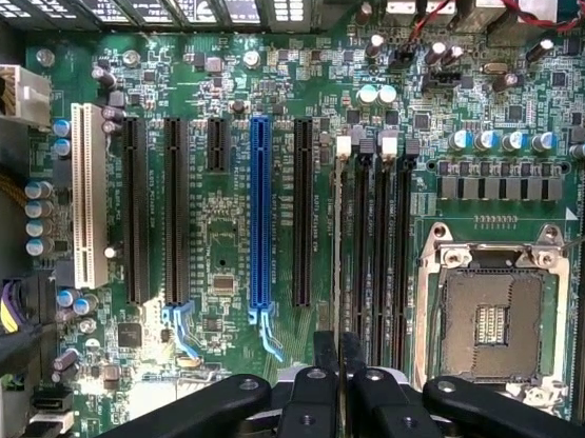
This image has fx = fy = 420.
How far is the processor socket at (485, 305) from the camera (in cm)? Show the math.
Physical size ≈ 7.6 cm
Edge pixels: (415, 305), (566, 307)
Size in the image = √((566 - 415)² + (307 - 305)²) = 151 px
Depth = focal length × physical size / size in the image = 420 × 7.6 / 151 = 21.1 cm
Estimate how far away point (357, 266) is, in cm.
20.3
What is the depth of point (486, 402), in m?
0.10
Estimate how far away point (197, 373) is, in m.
0.21
